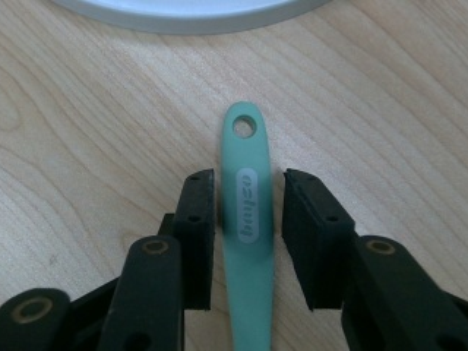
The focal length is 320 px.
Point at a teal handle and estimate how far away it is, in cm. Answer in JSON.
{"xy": [246, 165], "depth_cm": 9.2}
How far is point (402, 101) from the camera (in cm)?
11.5
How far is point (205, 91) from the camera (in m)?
0.113
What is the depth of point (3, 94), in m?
0.112
